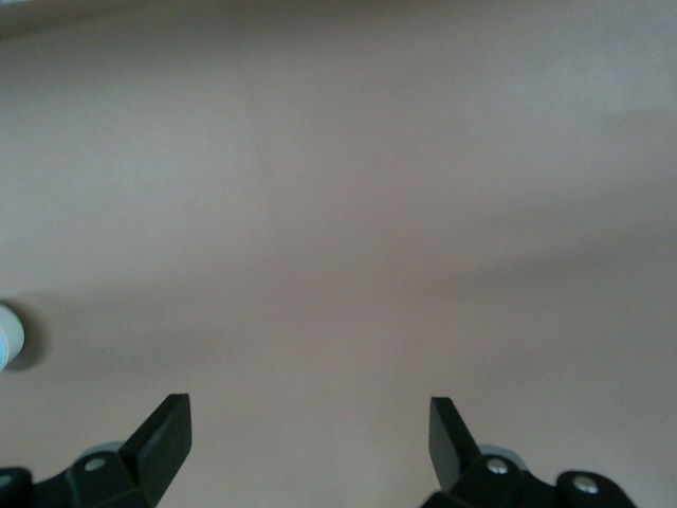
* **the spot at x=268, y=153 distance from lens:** 22.3 in
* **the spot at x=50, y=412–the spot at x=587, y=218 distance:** 34.6 in
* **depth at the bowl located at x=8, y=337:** 23.7 in
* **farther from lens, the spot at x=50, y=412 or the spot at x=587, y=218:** the spot at x=50, y=412
